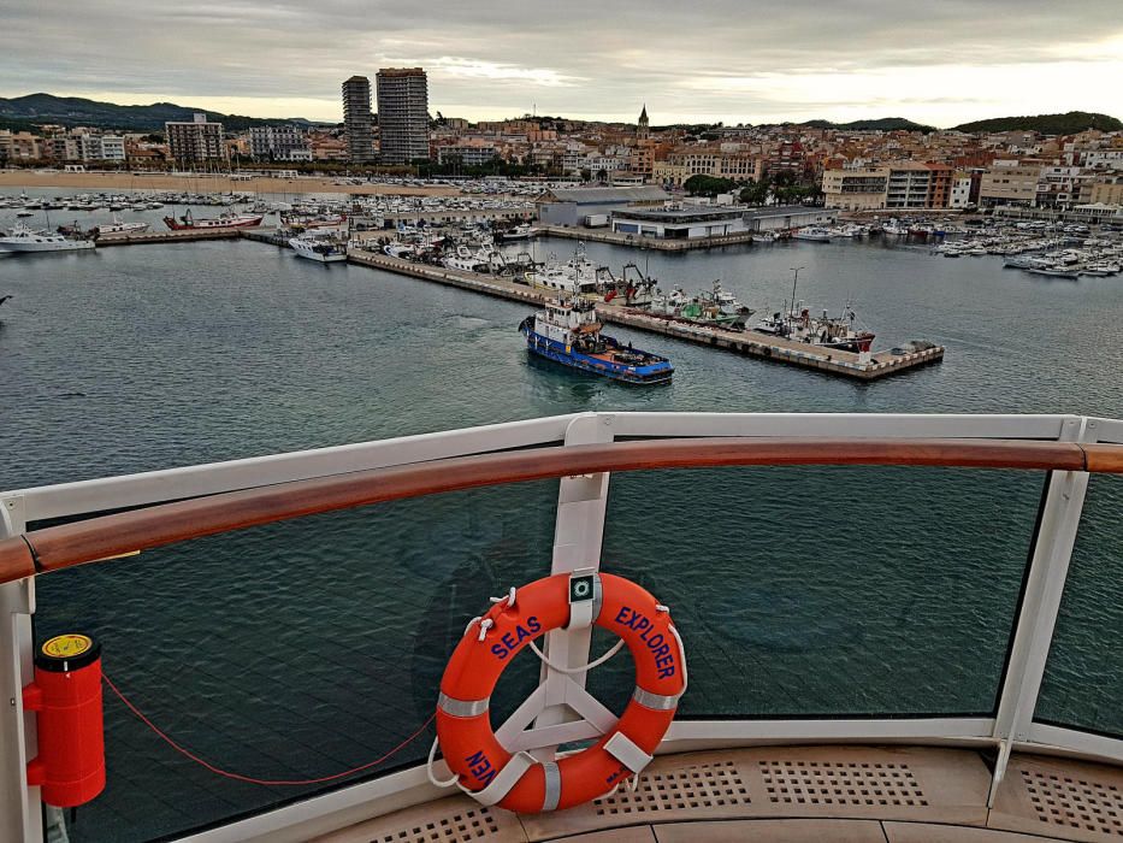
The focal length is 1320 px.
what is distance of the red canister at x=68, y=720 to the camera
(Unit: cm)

340.1cm

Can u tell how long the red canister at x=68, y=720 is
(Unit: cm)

44.3cm

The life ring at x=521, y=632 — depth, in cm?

353.6cm

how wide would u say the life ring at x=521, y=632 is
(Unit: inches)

28.9in

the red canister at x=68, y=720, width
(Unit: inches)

7.9in

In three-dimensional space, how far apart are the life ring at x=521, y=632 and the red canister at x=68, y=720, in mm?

1189mm

